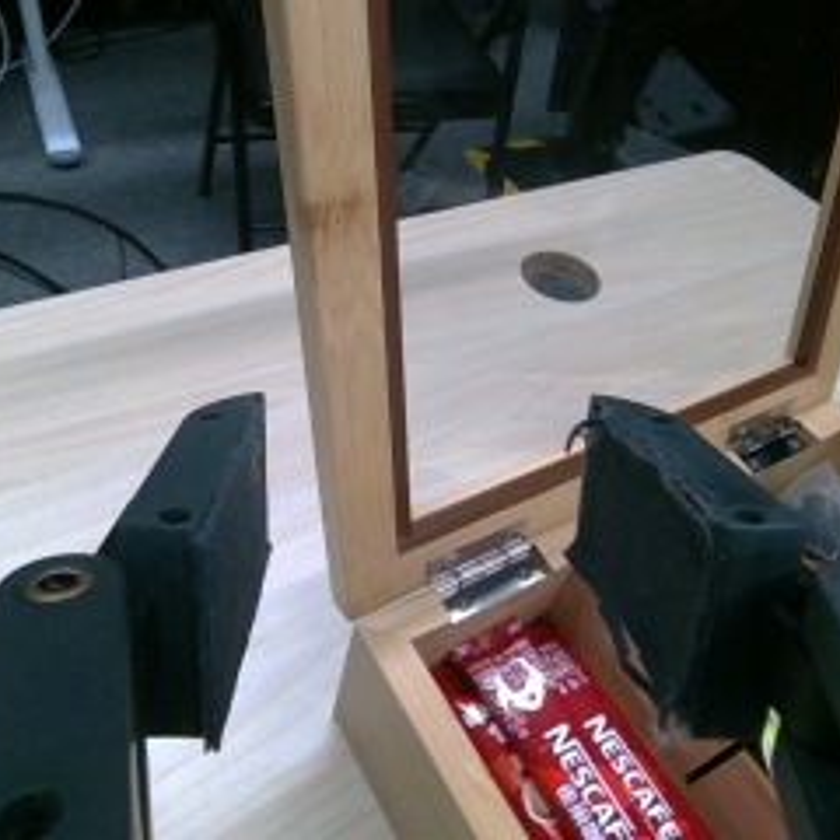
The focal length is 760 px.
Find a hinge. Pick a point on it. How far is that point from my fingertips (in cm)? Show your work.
Where the fingertips would meet: at (428, 470), depth ≈ 11.4 cm
Hinge: at (495, 568), depth ≈ 24.1 cm
Forward = object depth - fingertip depth = 24.1 - 11.4 = 12.7 cm
Right of the fingertips ≈ 3.2 cm
Down from the fingertips ≈ 3.9 cm
Distance = √(forward² + right² + down²) = √(12.7² + 3.2² + 3.9²) = 13.7 cm
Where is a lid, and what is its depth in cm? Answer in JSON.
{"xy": [460, 358], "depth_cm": 21.4}
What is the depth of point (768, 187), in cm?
25.6
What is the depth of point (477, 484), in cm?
23.8
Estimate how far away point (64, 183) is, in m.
1.532
